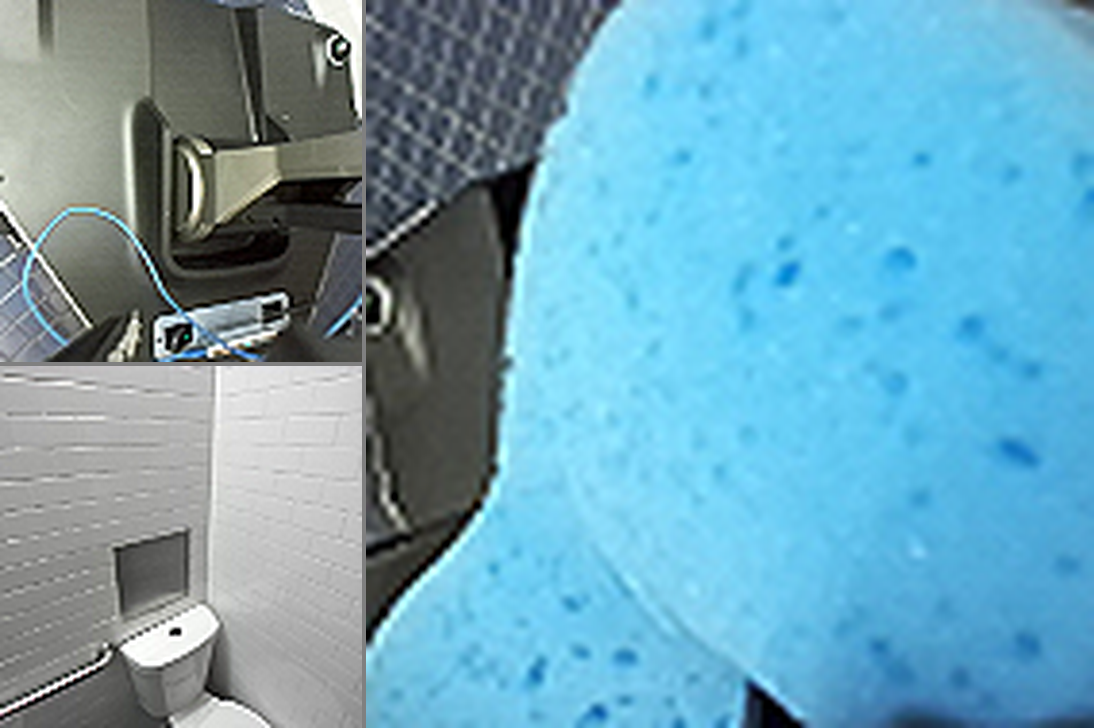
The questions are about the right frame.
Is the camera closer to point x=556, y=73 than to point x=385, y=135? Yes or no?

yes

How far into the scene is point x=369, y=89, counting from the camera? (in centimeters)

100.0cm from the camera.

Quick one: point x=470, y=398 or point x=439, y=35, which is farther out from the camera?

Farther: point x=439, y=35

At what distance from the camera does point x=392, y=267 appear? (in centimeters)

Somewhere near 63.5cm.

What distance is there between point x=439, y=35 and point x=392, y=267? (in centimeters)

I'd say 47.1cm.

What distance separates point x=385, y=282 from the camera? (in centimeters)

The depth is 64.0cm.

